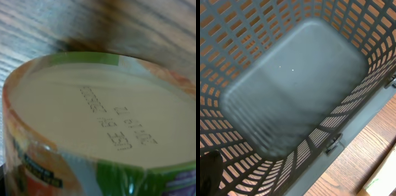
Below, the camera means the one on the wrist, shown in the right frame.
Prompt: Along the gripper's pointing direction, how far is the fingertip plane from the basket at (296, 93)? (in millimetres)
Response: The axial distance from the jaws to the basket at (296, 93) is 330 mm.

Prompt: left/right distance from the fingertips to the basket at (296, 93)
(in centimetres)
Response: Measured left/right from the fingertips, the basket at (296, 93) sits 4.2 cm to the left.

